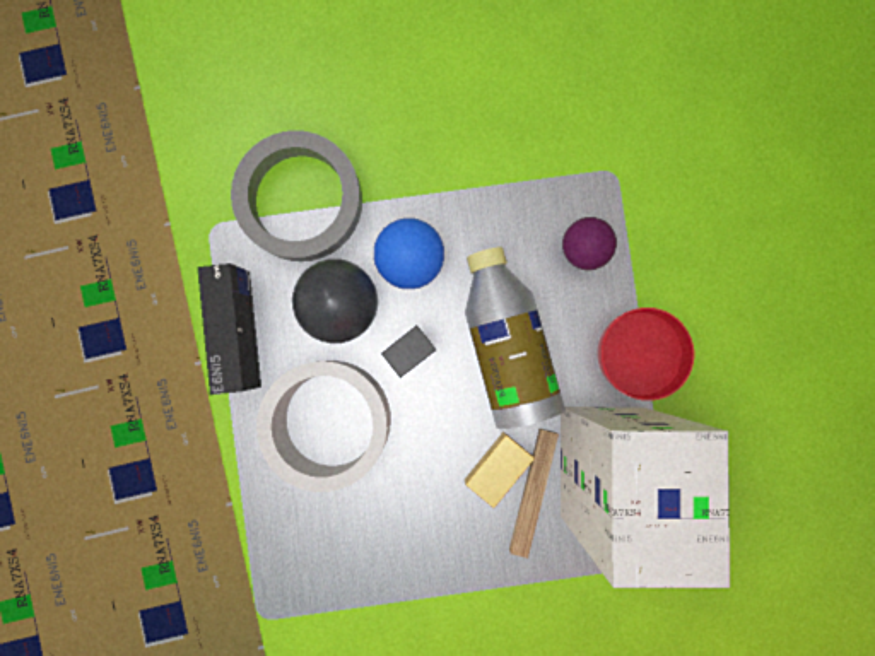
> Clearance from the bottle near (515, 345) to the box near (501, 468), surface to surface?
0.8 centimeters.
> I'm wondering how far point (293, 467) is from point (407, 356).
12.2 centimeters.
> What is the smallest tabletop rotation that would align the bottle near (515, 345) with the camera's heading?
18 degrees.
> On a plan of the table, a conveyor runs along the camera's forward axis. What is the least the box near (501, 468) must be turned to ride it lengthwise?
37 degrees.
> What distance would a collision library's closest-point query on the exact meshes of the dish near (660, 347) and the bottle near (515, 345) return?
4.0 centimeters.
